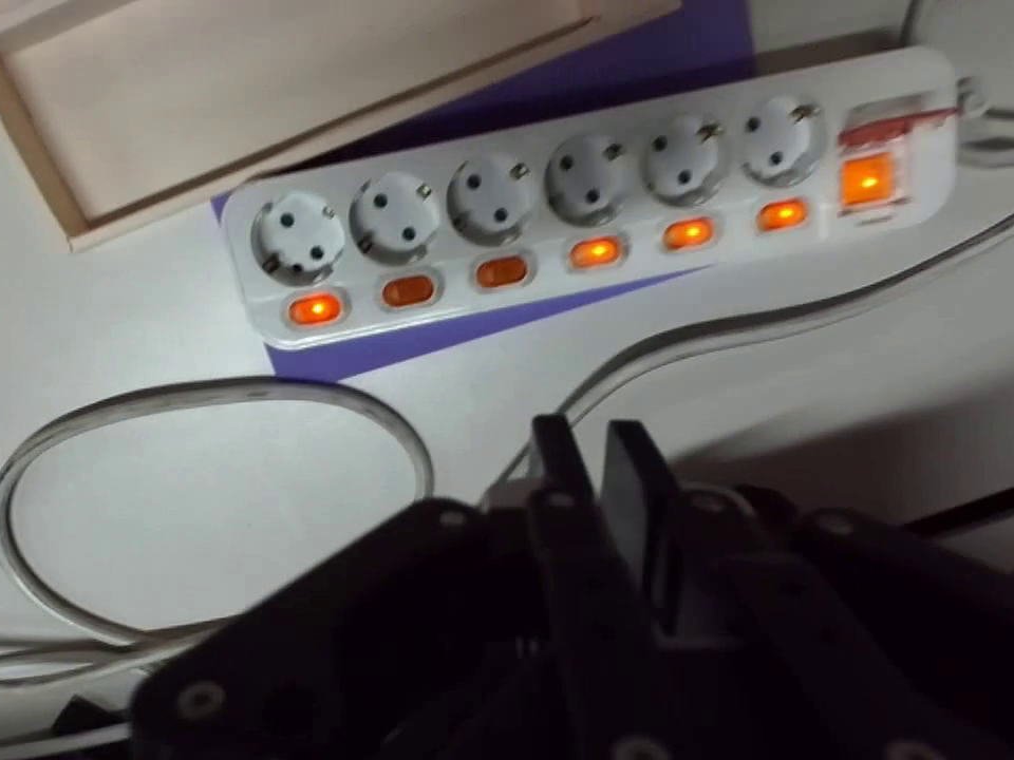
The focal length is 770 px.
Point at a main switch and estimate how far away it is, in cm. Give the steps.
Pixel: (868, 182)
Edges: (841, 180), (895, 180)
Apparent span = 895 - 841 = 54 px
True span ~ 2.4 cm
Distance = focal length * true span / apparent span = 770 * 2.4 / 54 = 34.2 cm
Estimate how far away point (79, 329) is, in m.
0.371
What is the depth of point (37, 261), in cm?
36.0
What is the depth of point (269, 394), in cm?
38.1
